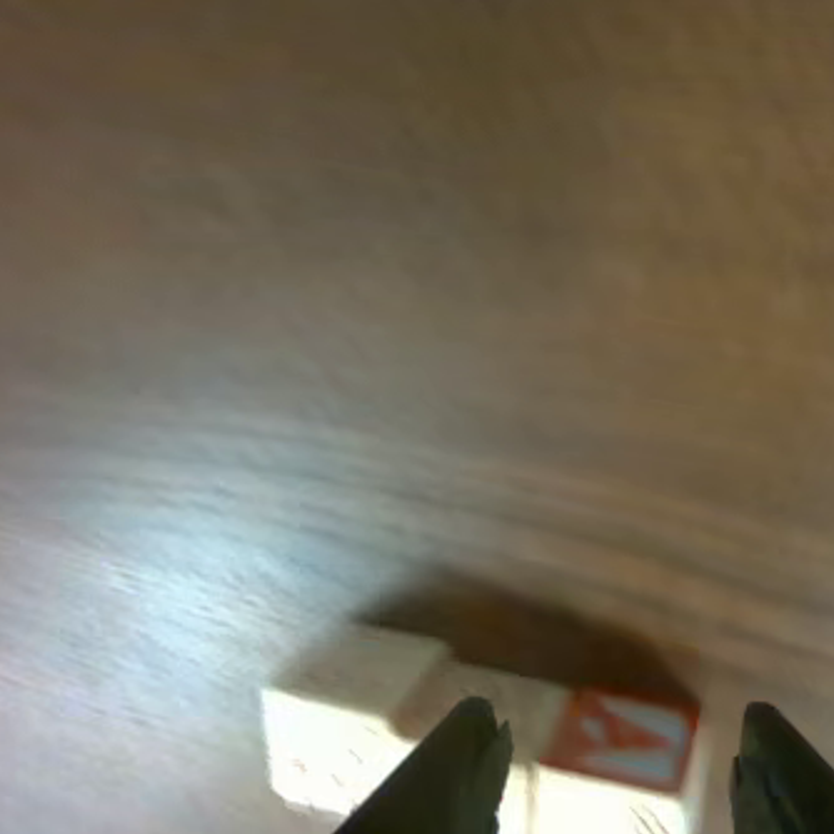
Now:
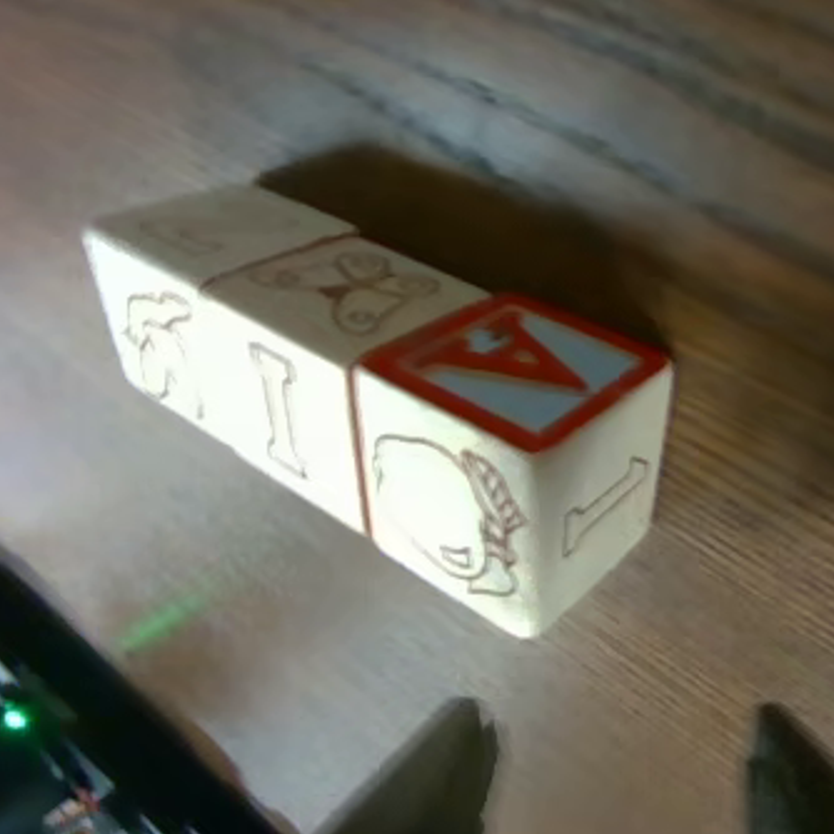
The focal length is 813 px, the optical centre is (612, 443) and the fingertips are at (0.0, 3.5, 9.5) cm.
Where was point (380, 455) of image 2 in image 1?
[563, 825]
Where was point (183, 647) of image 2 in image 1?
out of view
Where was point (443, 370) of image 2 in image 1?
[595, 752]
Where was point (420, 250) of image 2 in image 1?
[499, 656]
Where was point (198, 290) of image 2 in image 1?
[386, 721]
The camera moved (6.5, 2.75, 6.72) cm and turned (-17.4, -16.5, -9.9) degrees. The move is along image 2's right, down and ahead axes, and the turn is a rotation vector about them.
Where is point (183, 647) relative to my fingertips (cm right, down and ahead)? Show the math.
Same point in image 1: out of view, so can't triangulate
Depth by eye ≈ 29.5 cm
Right of the camera ≈ -15.7 cm
Down from the camera ≈ 7.5 cm
Offset = (right, down, depth) - fingertips = (-15.7, 7.5, 29.5) - (0.0, 3.5, 9.5) = (-15.7, 4.0, 20.0) cm
Between the fingers? no
